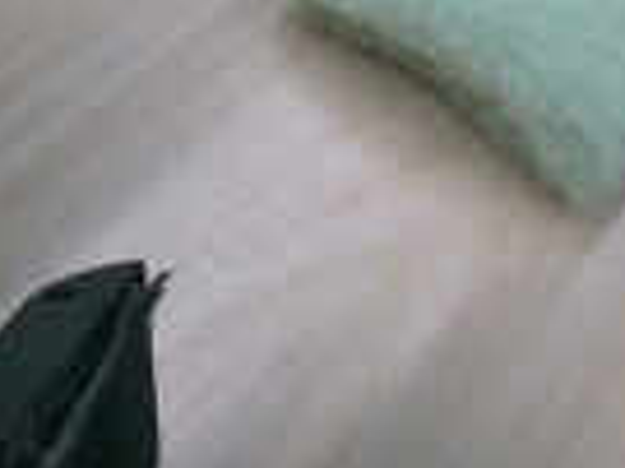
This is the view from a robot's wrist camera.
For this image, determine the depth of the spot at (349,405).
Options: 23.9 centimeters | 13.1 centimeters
13.1 centimeters
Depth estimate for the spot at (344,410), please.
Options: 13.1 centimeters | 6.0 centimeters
13.1 centimeters
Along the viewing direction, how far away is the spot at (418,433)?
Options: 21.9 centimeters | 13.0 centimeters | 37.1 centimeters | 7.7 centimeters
13.0 centimeters
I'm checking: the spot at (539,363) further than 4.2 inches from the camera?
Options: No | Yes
Yes
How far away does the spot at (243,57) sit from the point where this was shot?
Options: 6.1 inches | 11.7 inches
6.1 inches
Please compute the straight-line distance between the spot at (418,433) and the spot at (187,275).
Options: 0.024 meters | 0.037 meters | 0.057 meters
0.037 meters
